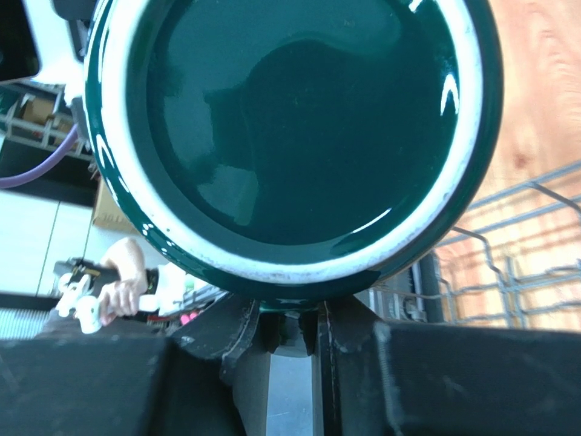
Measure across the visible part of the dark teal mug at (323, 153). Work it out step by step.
True size ≈ 8.3 cm
Edge pixels: (95, 153), (492, 153)
Size in the image = 492 - 95 = 397 px
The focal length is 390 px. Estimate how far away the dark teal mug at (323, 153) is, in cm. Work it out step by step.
Distance = focal length · true size / size in the image = 390 · 8.3 / 397 = 8.2 cm
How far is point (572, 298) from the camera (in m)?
0.319
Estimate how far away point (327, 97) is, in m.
0.085
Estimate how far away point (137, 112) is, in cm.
8.3
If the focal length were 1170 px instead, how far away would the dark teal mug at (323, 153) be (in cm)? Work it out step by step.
Distance = focal length · true size / size in the image = 1170 · 8.3 / 397 = 24.5 cm
